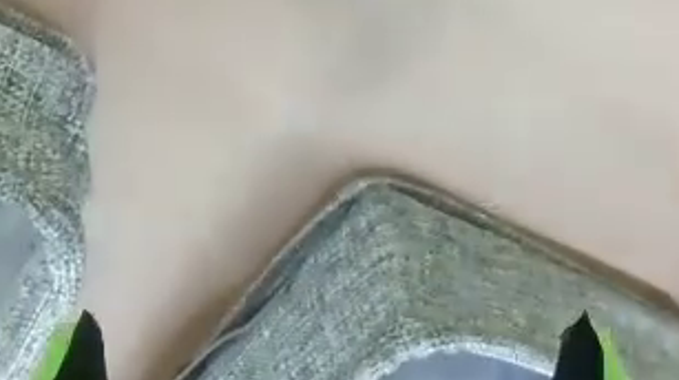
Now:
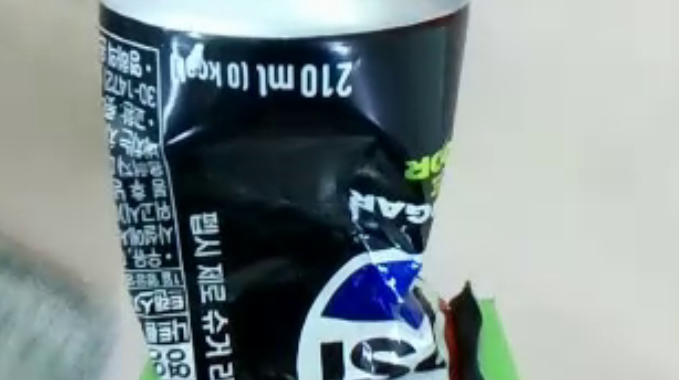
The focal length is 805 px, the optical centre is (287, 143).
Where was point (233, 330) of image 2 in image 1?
moved
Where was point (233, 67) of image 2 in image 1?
out of view
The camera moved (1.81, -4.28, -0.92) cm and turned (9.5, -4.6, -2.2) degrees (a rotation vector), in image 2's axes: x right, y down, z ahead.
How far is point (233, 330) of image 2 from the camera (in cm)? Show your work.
In image 1: it moved, so can't triangulate
Estimated depth ~ 11.3 cm
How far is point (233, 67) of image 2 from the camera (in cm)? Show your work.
In image 1: out of view, so can't triangulate
Estimated depth ~ 9.8 cm
